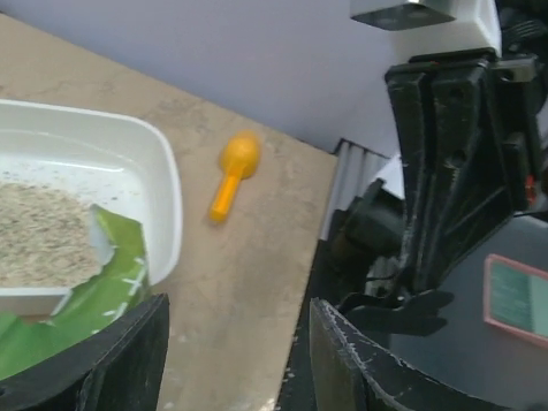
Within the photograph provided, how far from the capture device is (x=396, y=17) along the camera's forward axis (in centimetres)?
23.2

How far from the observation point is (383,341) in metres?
0.575

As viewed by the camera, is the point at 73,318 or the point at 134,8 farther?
the point at 134,8

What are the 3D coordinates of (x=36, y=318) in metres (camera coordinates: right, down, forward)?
(-0.251, 0.119, 0.459)

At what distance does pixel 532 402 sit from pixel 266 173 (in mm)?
497

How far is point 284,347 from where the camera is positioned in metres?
0.535

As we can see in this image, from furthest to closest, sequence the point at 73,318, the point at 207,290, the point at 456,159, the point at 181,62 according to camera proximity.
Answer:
the point at 181,62 → the point at 207,290 → the point at 73,318 → the point at 456,159

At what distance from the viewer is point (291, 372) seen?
513 mm

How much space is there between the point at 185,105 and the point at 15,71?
10.69 inches

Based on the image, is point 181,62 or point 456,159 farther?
point 181,62

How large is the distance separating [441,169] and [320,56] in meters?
0.554

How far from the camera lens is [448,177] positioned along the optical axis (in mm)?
245

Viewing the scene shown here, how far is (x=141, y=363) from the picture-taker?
106 millimetres

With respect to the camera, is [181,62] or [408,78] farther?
[181,62]

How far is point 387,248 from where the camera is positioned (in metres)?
0.536

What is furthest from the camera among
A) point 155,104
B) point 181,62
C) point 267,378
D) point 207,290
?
point 181,62

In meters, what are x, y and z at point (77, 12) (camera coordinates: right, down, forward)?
(-0.351, -0.345, 0.807)

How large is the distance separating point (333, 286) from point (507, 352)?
26.8 cm

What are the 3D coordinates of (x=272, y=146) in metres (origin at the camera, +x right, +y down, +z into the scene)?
(-0.003, -0.101, 0.788)

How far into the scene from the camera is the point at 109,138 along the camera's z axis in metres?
0.607

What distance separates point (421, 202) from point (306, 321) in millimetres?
346

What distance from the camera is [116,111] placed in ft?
2.373

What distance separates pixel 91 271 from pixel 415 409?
513mm
